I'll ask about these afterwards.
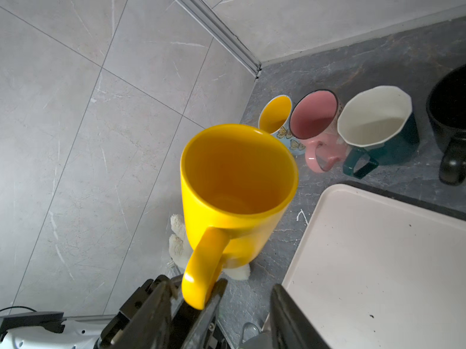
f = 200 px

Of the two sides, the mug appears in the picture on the right.
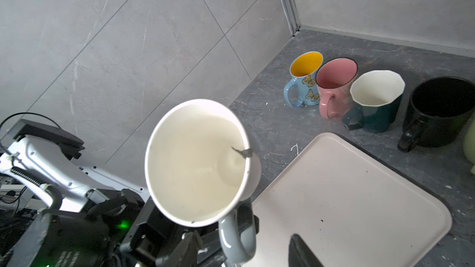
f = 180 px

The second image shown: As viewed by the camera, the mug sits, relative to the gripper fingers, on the right.
